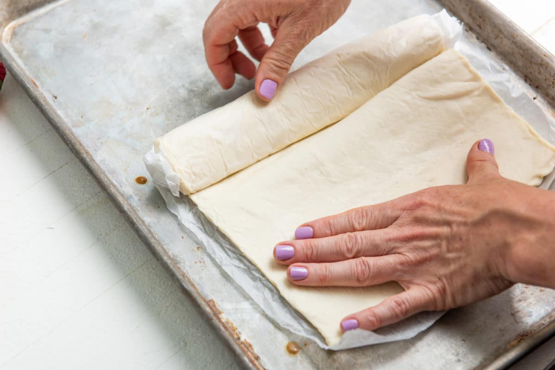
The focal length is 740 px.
max dimension of the rolled dough log seen at (296, 103) = 9.3 in.
the rolled dough log seen at (296, 103) aperture needed = 1.8 in.
distance from camera to the rolled dough log seen at (296, 103) = 22.9 in.
